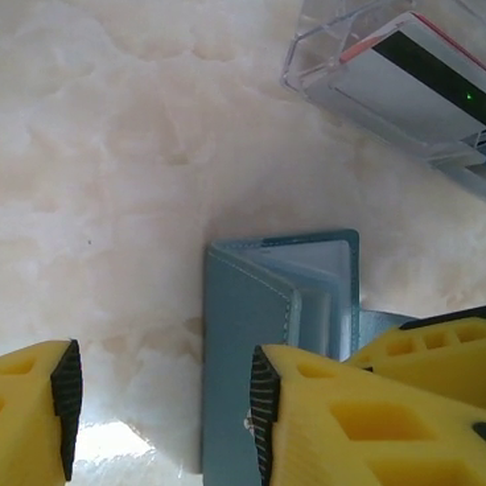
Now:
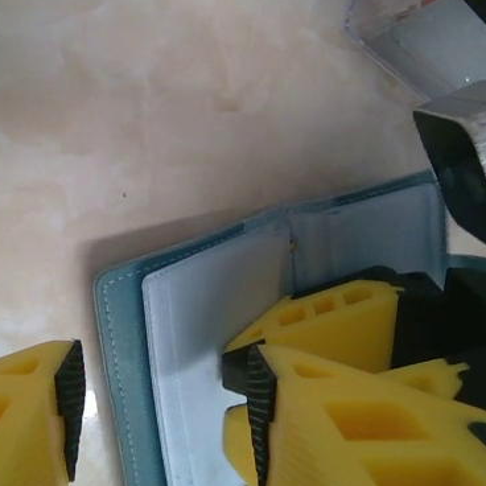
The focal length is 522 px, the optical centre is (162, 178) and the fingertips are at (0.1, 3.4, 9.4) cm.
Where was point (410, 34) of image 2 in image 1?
[344, 83]
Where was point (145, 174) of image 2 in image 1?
[107, 223]
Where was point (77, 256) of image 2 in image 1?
[51, 296]
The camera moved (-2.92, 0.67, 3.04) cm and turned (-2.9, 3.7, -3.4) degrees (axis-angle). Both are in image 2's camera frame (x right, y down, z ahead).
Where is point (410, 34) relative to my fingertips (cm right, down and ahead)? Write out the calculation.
Same point in image 1: (344, 83)
Lens distortion: small
With the camera's turn undone = (344, 83) rotated by (2.9, -3.7, 3.4) degrees = (315, 68)
Disparity in x = 315 − 410 = -95 px
Pixels from centre = 315 − 162 = 153 px
Depth = (focal length × move right − pixels from centre × move ahead) / disparity = (522 × (-2.92) − 153 × 3.04) / (-95) = (-1524.24 − 465.12) / (-95) = -1989.36 / (-95) = 20.9 cm
Right of the camera = (x − centre x) × depth / focal length = (410 − 162) × 20.9 / 522 = 9.9 cm
Down from the camera = (y − centre y) × depth / focal length = (34 − 178) × 20.9 / 522 = -5.8 cm
From the fingertips = (right, down, depth) − fingertips = (9.9, -5.8, 20.9) − (0.1, 3.4, 9.4) = (9.8, -9.2, 11.5) cm
Would closing now pinch that exact spot? no
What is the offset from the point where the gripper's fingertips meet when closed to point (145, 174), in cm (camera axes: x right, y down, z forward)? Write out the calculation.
Same point in image 1: (107, 223)
Lens distortion: small
With the camera's turn undone = (107, 223) rotated by (2.9, -3.7, 3.4) degrees = (71, 192)
Disparity in x = 71 − 145 = -74 px
Pixels from centre = 71 − 162 = -91 px
Depth = (focal length × move right − pixels from centre × move ahead) / disparity = (522 × (-2.92) − (-91) × 3.04) / (-74) = (-1524.24 − (-276.64)) / (-74) = -1247.6 / (-74) = 16.9 cm
Right of the camera = (x − centre x) × depth / focal length = (145 − 162) × 16.9 / 522 = -0.6 cm
Down from the camera = (y − centre y) × depth / focal length = (174 − 178) × 16.9 / 522 = -0.1 cm
From the fingertips = (right, down, depth) − fingertips = (-0.6, -0.1, 16.9) − (0.1, 3.4, 9.4) = (-0.7, -3.5, 7.5) cm
Would closing now pinch that exact spot? no
